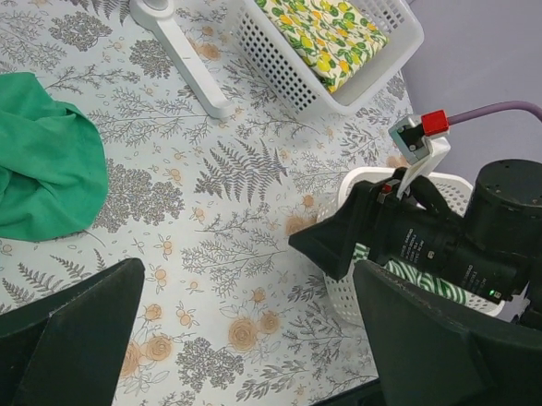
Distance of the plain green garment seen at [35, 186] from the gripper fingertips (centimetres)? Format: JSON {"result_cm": 31.7}
